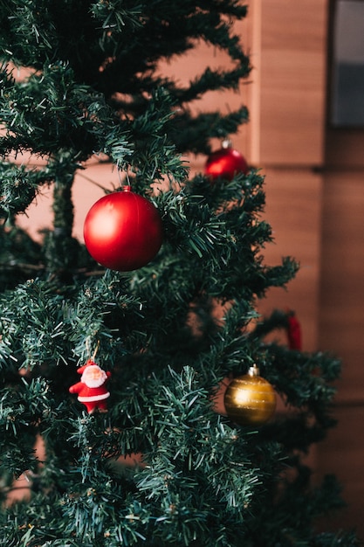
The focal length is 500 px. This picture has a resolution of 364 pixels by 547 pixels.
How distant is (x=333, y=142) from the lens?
1.23 meters

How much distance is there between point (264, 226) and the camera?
25.1 inches

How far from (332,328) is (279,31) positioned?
2.36ft

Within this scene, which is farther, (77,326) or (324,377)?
(324,377)

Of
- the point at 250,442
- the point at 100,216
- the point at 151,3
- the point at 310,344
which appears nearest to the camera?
the point at 100,216

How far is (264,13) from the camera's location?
3.63 feet

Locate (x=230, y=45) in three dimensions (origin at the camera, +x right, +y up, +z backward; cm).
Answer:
(7, 33, -73)

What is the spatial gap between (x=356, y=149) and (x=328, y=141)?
75mm

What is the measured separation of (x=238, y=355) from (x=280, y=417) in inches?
16.8

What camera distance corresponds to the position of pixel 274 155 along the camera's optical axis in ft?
3.80

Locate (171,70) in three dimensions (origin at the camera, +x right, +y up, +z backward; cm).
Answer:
(-2, 46, -112)

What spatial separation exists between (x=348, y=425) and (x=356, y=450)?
3.0 inches

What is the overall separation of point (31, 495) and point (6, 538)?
0.74 feet

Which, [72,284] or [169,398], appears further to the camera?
[72,284]

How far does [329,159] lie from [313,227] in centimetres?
18

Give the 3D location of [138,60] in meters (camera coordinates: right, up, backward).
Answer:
(-0.06, 0.30, -0.71)

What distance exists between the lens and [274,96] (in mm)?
1144

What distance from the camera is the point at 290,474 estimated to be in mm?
1208

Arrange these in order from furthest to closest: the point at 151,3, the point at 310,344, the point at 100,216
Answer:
the point at 310,344
the point at 151,3
the point at 100,216

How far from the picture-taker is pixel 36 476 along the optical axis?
2.66 ft

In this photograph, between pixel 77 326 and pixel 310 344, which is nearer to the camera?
pixel 77 326

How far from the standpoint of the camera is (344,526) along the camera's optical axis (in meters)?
1.22

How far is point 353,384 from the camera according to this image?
127cm
